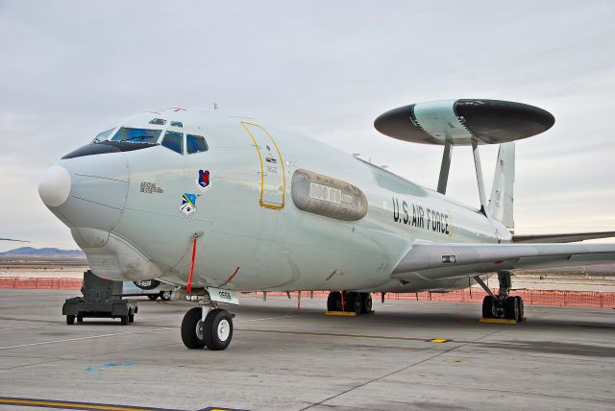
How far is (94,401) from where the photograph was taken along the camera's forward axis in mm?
7285

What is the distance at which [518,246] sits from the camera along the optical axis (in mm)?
19641

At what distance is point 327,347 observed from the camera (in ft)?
44.3

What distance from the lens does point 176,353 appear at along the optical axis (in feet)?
38.7

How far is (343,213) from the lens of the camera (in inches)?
582

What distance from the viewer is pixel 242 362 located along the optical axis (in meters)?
10.7

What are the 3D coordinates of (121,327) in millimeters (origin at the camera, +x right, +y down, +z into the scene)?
(-5135, 3383, 17859)

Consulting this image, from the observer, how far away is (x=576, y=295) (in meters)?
49.2

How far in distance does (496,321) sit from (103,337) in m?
13.1

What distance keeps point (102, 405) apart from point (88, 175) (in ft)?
13.1

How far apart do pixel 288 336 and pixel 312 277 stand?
85.3 inches

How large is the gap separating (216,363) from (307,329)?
24.7ft

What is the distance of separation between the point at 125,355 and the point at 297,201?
4.40 metres

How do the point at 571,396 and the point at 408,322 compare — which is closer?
the point at 571,396

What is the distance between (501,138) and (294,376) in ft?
77.5

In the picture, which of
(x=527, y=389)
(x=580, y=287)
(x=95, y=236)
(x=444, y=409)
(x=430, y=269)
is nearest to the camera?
(x=444, y=409)

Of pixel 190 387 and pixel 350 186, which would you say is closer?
pixel 190 387

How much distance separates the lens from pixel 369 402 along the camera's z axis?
745 centimetres

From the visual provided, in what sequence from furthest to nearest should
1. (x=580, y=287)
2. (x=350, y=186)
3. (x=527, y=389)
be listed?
1. (x=580, y=287)
2. (x=350, y=186)
3. (x=527, y=389)

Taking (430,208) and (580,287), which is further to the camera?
(580,287)

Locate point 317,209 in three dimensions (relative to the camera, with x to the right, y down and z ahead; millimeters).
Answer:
(214, 92, 13734)

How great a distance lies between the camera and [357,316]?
78.7 feet

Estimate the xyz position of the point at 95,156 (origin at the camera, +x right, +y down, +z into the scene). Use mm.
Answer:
(-3327, -777, 10156)
